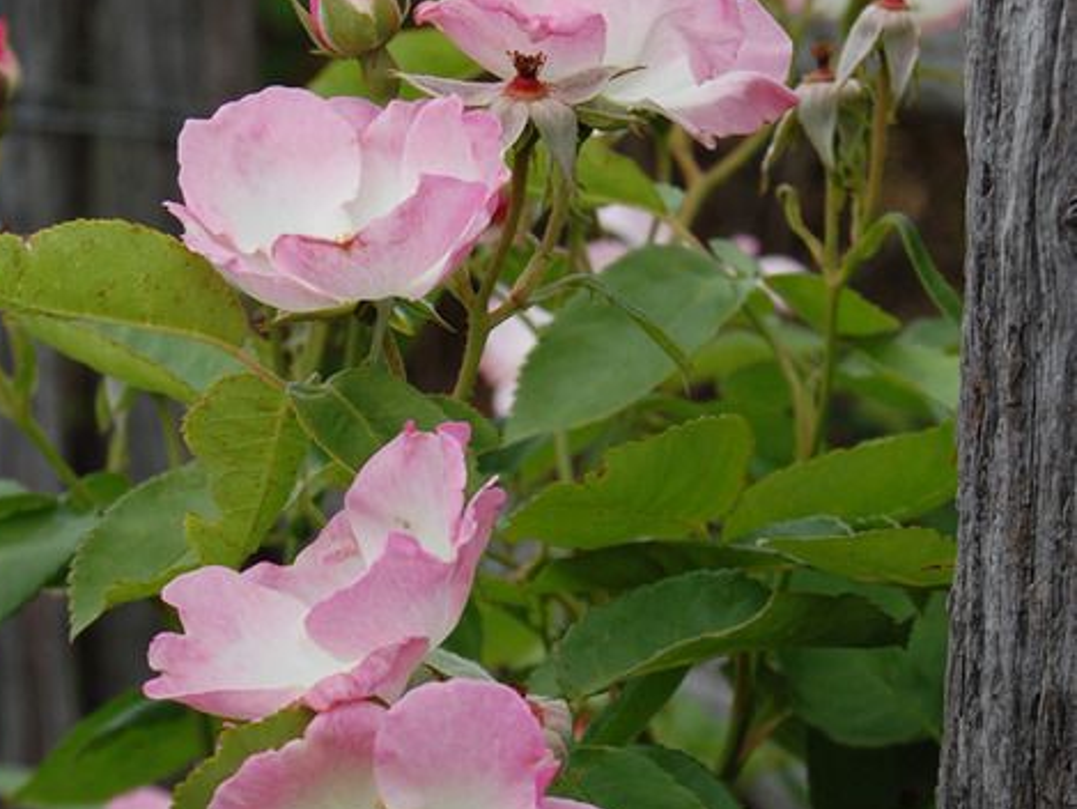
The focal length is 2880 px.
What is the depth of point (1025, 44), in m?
0.470
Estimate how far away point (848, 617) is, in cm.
50.3
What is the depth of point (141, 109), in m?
1.308
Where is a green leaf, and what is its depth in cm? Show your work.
Pixel: (710, 626)
Edges: (563, 644), (889, 617)
Size in pixels = √((889 − 563)² + (644 − 617)²) = 327 px
True size ≈ 5.7 cm
Distance = focal length × true size ÷ size in pixels = 2880 × 5.7 ÷ 327 = 50.2 cm
